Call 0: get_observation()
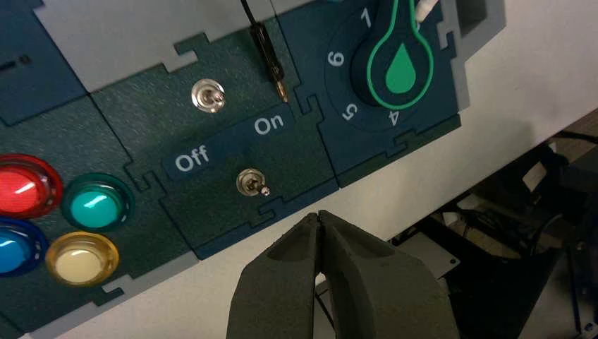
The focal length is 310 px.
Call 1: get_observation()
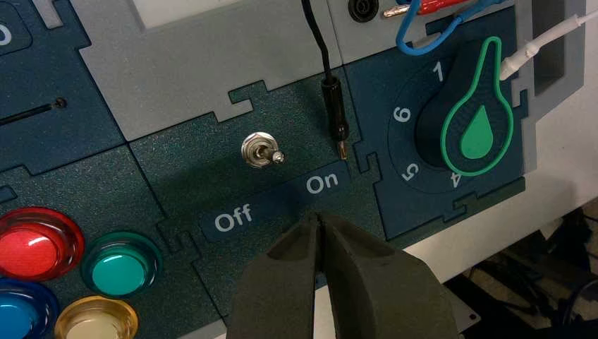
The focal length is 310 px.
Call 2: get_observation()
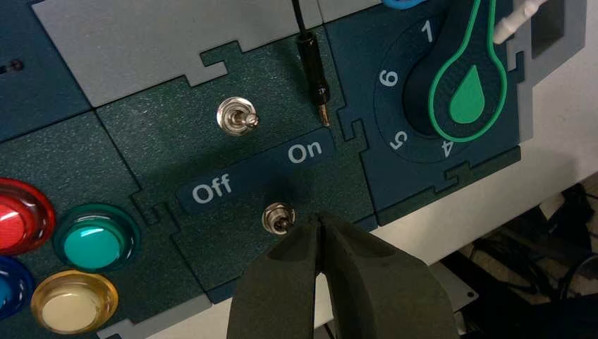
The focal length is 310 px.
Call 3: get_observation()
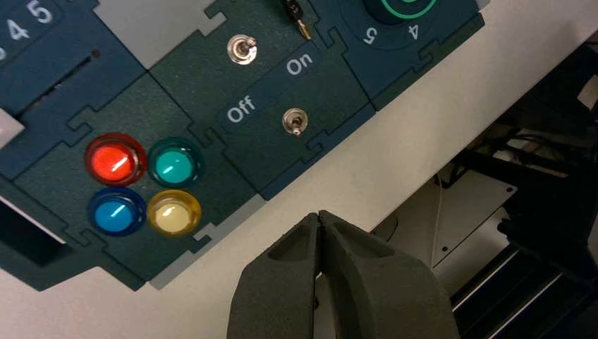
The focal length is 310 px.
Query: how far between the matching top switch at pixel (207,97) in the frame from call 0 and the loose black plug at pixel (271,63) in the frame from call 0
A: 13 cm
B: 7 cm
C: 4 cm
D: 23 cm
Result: C
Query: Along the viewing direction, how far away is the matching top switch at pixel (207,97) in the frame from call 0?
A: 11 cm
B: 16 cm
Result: B
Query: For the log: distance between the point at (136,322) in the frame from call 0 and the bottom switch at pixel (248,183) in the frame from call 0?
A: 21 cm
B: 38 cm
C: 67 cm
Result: A
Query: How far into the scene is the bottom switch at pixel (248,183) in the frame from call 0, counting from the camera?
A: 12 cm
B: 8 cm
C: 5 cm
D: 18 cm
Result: D
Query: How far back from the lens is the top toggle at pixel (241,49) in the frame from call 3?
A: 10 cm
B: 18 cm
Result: B
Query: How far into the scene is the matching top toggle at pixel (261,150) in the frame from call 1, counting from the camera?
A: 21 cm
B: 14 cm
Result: B
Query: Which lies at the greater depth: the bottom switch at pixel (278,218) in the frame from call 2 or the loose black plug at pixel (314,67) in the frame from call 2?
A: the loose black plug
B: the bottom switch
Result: B
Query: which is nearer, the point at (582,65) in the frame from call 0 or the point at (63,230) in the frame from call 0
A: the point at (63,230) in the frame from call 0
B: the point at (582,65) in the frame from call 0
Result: A
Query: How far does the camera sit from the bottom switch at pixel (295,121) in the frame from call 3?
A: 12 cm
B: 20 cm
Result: B
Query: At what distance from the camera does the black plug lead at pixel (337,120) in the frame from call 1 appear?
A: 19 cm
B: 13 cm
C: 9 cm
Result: B
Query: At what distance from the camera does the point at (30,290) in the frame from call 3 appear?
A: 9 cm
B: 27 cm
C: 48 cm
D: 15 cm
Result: B
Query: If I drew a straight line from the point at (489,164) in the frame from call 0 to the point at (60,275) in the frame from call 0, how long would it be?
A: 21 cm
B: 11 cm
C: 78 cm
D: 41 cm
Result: D
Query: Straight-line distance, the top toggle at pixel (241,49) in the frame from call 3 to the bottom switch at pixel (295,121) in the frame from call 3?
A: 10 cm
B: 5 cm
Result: B
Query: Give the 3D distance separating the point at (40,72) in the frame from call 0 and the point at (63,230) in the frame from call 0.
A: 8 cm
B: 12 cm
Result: A
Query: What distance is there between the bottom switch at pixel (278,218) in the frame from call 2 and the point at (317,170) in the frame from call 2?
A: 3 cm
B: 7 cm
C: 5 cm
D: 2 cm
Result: A
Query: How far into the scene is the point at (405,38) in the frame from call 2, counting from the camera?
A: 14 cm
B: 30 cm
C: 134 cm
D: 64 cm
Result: A
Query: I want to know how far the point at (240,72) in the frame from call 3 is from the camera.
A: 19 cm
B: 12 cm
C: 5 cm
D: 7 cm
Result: A
